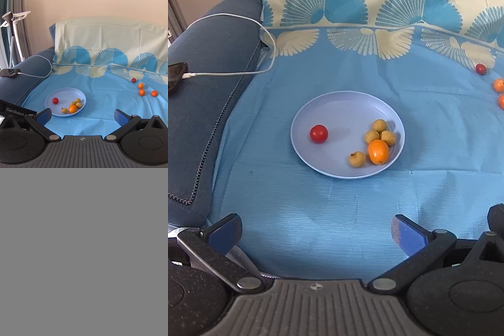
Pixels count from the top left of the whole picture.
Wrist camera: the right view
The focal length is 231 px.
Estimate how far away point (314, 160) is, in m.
0.366
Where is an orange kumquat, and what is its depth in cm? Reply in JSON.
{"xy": [377, 152], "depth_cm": 34.1}
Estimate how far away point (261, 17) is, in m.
0.553
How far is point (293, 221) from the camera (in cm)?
32.1
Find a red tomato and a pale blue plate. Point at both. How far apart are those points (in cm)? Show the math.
Red tomato: at (318, 133), depth ~ 37.5 cm
Pale blue plate: at (325, 109), depth ~ 42.2 cm
Gap across the image ~ 5.3 cm
Depth gap = 42.2 - 37.5 = 4.7 cm
Straight-line distance = sqrt(gap across the image**2 + depth gap**2) = sqrt(5.3**2 + 4.7**2) = 7.1 cm
